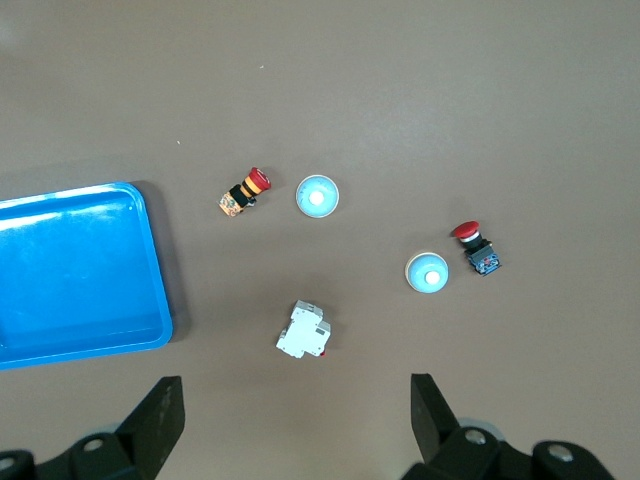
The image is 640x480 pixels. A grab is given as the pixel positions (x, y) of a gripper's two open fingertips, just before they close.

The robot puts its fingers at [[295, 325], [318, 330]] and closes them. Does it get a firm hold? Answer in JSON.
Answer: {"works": false, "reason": "too_narrow"}

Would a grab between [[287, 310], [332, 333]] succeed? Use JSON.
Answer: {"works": true}

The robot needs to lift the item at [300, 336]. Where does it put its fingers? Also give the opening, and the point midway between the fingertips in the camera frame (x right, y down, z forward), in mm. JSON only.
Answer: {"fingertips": [[277, 324], [333, 333]], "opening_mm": 90, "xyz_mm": [-26, 139, 617]}

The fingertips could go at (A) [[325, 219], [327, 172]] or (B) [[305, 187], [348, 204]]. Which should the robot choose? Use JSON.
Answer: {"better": "A", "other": "finger_hits_object"}

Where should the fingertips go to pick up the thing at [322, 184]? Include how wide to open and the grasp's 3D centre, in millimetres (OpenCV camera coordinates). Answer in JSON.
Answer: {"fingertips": [[295, 180], [340, 211]], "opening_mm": 81, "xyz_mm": [-6, -68, 578]}

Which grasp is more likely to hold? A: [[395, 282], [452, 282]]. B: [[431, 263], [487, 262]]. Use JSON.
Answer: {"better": "A", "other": "finger_hits_object"}

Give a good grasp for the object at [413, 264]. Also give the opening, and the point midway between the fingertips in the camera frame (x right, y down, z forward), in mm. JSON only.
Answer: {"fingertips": [[405, 288], [445, 252]], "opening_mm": 81, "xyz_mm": [158, 45, 594]}

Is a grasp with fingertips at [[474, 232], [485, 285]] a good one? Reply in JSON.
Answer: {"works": false, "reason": "finger_hits_object"}

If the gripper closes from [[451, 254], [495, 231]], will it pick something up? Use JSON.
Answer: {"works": true}

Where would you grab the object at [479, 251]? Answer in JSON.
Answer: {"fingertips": [[457, 256], [492, 237]]}

